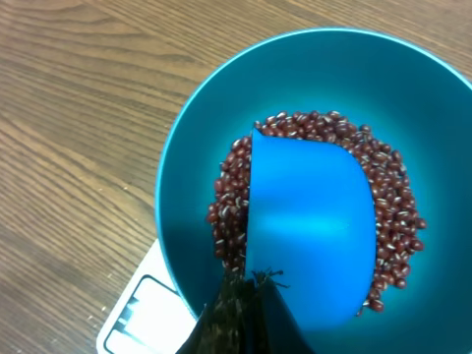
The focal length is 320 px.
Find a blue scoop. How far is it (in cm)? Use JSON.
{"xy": [311, 230], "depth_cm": 10.5}
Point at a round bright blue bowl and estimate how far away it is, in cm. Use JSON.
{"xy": [354, 72], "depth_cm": 17.5}
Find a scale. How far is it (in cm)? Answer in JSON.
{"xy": [149, 324], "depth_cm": 20.5}
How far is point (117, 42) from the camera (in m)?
0.28
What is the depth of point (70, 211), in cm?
24.0
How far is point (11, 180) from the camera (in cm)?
24.6
